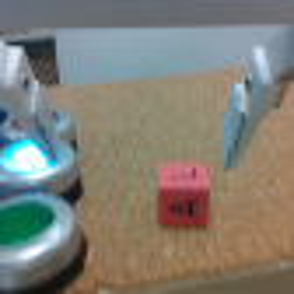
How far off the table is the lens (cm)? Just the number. 18.5
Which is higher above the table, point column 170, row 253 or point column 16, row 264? point column 16, row 264
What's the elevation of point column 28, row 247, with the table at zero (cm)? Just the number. 3.5
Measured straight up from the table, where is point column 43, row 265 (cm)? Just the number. 2.5
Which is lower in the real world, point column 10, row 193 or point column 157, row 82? point column 157, row 82
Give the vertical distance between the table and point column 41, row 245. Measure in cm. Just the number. 3.4
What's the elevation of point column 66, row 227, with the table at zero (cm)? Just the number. 3.4
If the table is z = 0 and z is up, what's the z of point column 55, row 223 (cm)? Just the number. 3.6
